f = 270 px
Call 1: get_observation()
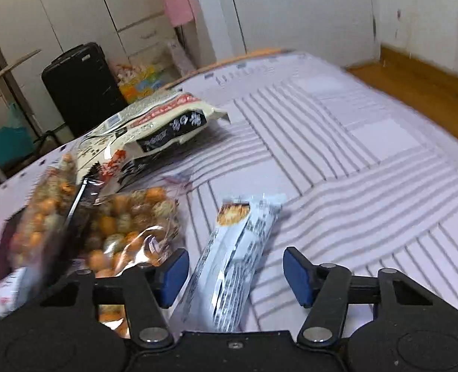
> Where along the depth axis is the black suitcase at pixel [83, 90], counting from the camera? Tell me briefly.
Estimated at 127.6 cm.
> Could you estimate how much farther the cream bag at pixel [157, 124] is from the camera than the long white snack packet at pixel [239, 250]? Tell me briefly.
About 8.5 cm further away.
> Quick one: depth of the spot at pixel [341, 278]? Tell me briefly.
That's 8.3 cm.
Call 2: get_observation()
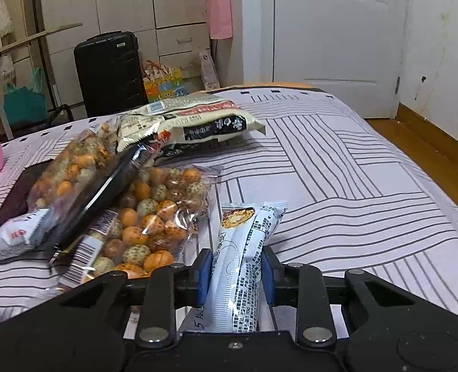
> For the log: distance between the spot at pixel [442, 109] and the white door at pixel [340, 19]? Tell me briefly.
Roughly 69.8 cm in a straight line.
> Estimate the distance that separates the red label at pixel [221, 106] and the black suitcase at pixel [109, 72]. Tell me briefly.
Somewhere around 132.1 cm.
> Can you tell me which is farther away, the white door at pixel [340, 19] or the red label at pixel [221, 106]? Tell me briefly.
It's the white door.
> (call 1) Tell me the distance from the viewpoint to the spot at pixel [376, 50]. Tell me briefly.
It's about 130.7 cm away.
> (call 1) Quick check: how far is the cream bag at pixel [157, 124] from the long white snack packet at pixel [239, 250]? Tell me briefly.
Somewhere around 13.9 cm.
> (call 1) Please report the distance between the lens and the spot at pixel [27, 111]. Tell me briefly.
I'd estimate 127.9 cm.
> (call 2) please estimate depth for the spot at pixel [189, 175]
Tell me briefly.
Roughly 23.3 cm.
